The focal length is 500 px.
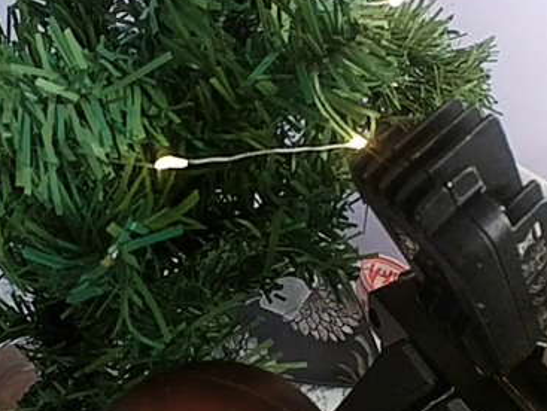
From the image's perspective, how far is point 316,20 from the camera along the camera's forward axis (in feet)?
0.375

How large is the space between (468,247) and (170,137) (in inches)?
3.43

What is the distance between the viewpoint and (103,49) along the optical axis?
0.126m

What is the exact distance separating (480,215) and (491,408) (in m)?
0.072

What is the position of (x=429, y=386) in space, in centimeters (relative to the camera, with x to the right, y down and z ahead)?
(4.4, 4.9, 12.8)

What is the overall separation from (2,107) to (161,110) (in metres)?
0.050

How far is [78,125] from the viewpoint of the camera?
0.102 metres

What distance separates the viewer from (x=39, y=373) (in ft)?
0.557

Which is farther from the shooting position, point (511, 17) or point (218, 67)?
point (511, 17)

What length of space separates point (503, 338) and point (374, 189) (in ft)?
0.132

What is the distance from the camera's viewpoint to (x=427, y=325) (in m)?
0.144

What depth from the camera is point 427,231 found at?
0.077 m

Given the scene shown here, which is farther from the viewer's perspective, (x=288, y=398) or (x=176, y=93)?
(x=176, y=93)

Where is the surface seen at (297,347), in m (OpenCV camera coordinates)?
(0.026, 0.143, 0.495)

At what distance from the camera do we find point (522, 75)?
2.126 ft

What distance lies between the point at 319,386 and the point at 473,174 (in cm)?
44.5

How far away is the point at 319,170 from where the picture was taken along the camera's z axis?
0.497 ft

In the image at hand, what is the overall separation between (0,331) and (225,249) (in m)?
0.097

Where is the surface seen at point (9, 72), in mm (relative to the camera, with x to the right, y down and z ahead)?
(-56, -29, 95)

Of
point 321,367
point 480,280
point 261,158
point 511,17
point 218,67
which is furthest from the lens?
point 511,17

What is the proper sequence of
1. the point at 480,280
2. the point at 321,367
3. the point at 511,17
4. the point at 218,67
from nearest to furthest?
the point at 480,280 < the point at 218,67 < the point at 321,367 < the point at 511,17

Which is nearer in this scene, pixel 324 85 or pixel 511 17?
pixel 324 85

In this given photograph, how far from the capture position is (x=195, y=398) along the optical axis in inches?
3.17
